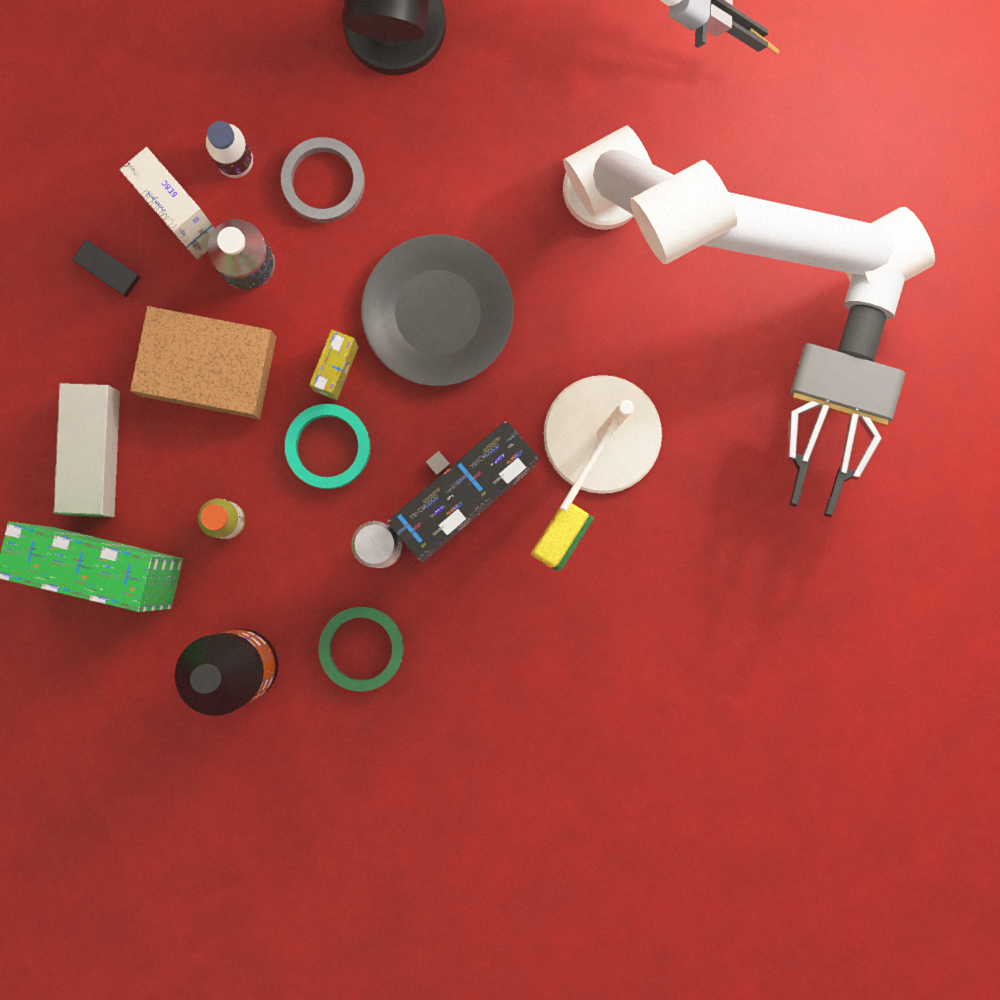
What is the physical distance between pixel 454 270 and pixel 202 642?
0.574 meters

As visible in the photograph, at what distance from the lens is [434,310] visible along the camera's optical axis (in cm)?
222.7

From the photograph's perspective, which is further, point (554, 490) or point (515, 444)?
point (554, 490)

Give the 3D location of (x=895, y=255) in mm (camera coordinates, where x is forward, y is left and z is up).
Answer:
(2055, -447, 276)

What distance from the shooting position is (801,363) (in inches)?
81.35

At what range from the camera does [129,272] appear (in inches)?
86.92

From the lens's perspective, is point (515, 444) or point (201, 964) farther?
point (201, 964)

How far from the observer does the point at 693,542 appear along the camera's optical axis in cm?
222.4

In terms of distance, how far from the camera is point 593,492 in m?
2.217

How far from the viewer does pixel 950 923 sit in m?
2.208

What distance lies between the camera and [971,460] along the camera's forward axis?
2233 millimetres

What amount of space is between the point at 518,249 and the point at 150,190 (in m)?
0.459

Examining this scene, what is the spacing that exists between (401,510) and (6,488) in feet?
1.737

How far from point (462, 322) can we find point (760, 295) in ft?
1.209

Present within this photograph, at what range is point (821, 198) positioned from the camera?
2.245 meters

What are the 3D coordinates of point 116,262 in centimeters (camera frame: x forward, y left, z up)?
(220.8, 46.6, 28.9)
